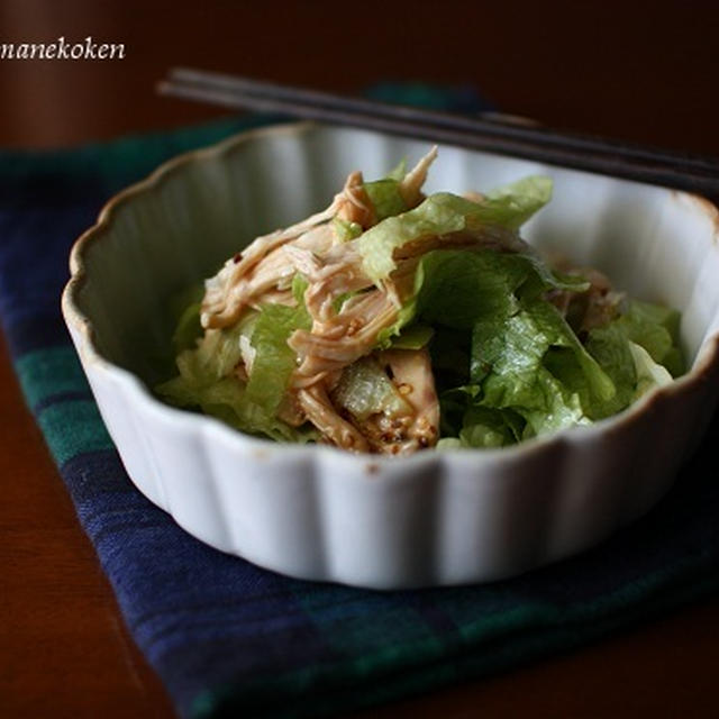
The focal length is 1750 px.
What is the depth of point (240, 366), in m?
0.41
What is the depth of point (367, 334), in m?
0.38
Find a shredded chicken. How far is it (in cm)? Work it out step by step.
Pixel: (340, 317)
Edges: (311, 218), (381, 452)
Span in the image = √((381 - 311)² + (452 - 218)²) = 244 px
Physical span ≈ 5.3 cm
Depth = focal length · physical span / span in the image = 1750 · 5.3 / 244 = 38.0 cm
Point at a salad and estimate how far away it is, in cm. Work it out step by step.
Pixel: (417, 328)
Edges: (174, 333), (677, 324)
Span in the image = √((677 - 174)² + (333 - 324)²) = 503 px
Physical span ≈ 11.1 cm
Depth = focal length · physical span / span in the image = 1750 · 11.1 / 503 = 38.6 cm
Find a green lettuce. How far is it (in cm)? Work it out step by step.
Pixel: (451, 220)
Edges: (361, 252), (549, 187)
Span in the image = √((549 - 361)² + (252 - 187)²) = 199 px
Physical span ≈ 4.4 cm
Depth = focal length · physical span / span in the image = 1750 · 4.4 / 199 = 38.7 cm
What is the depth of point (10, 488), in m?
0.41
